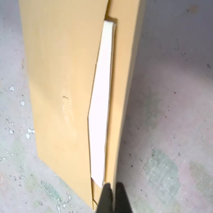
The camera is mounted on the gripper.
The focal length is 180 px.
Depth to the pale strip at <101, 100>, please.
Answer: roughly 11.9 cm
